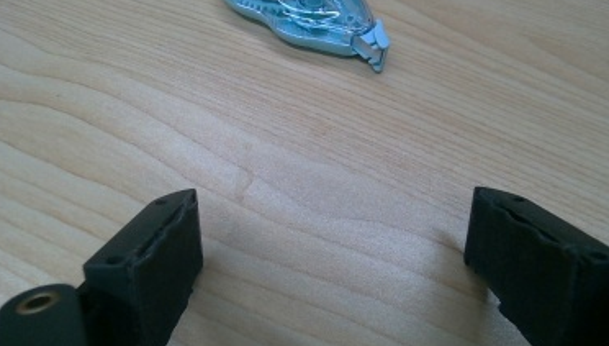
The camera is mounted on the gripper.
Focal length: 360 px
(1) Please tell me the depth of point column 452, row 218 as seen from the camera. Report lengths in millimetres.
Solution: 109 mm
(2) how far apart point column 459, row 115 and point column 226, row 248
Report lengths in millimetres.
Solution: 94 mm
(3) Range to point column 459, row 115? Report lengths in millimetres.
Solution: 130 mm
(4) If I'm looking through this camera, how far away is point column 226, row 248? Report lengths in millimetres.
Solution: 104 mm
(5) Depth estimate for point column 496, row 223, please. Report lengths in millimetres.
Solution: 76 mm
